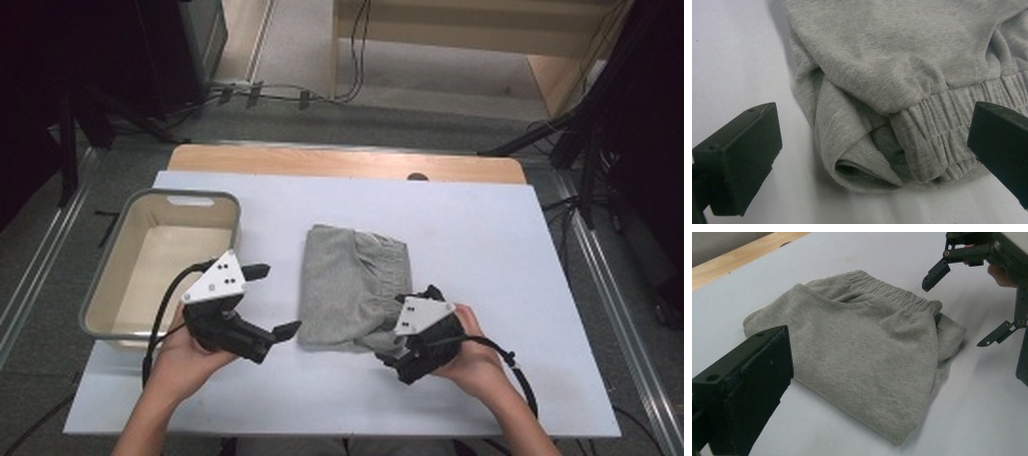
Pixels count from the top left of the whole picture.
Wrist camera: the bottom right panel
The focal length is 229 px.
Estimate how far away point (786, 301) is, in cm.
27.9
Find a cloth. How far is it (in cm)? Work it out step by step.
Position in the image: (867, 346)
Edge pixels: (789, 291), (935, 384)
Size in pixels = sqrt((935 - 789)^2 + (384 - 291)^2) = 173 px
Physical size: about 20.6 cm
Distance = focal length * physical size / size in pixels = 229 * 20.6 / 173 = 27.3 cm
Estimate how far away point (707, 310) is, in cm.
31.8
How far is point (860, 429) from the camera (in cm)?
21.8
